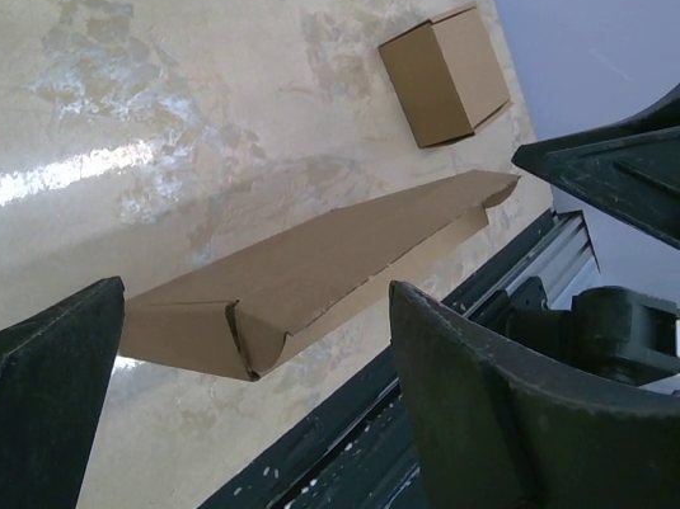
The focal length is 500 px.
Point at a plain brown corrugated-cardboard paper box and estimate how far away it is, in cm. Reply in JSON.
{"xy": [231, 319], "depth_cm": 18.9}
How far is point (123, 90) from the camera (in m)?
0.311
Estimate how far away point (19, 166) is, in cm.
26.7
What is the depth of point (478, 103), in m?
0.472
